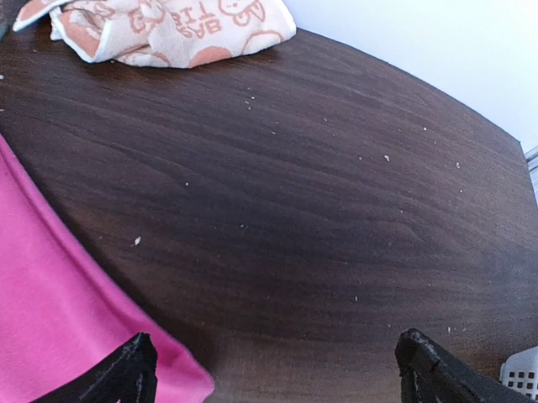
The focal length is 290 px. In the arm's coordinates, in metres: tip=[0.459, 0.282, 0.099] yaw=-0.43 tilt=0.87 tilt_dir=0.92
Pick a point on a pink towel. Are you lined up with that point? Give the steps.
Pink towel: pixel (65, 315)
Where the gripper would land if lowered vertically: (246, 338)
Gap right in the picture ≈ -0.114 m
Gap up in the picture ≈ 0.004 m
Picture right, in the arm's axes = (cos(yaw), sin(yaw)) = (cos(-0.43), sin(-0.43)) = (0.909, -0.417)
Picture up, in the arm's axes = (-sin(yaw), cos(yaw)) = (0.417, 0.909)
Move = gap right * picture right + gap up * picture up = -0.114 * (0.909, -0.417) + 0.004 * (0.417, 0.909) = (-0.102, 0.051) m
Goal = tip + move = (0.459, 0.282) + (-0.102, 0.051) = (0.357, 0.333) m
Length of the move = sqrt((-0.102)^2 + 0.051^2) = 0.114 m
Lined up (within 0.02 m)? 0.114 >= 0.02, so no
